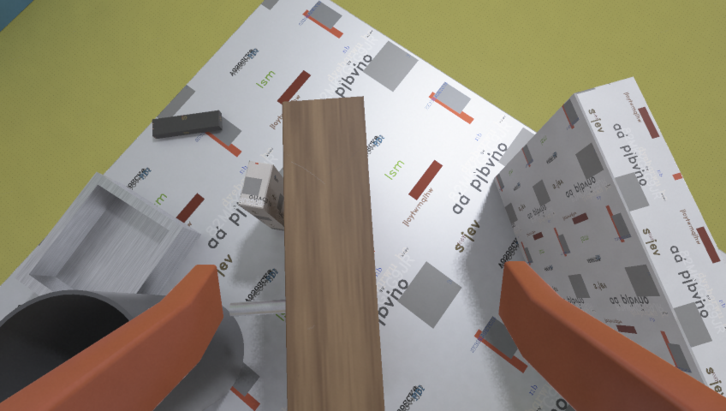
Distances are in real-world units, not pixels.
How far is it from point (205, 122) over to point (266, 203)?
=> About 151 mm.
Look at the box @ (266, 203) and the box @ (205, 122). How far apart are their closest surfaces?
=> About 86 mm.
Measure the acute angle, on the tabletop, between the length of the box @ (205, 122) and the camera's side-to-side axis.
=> About 8°.
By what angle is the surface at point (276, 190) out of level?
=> About 90°.
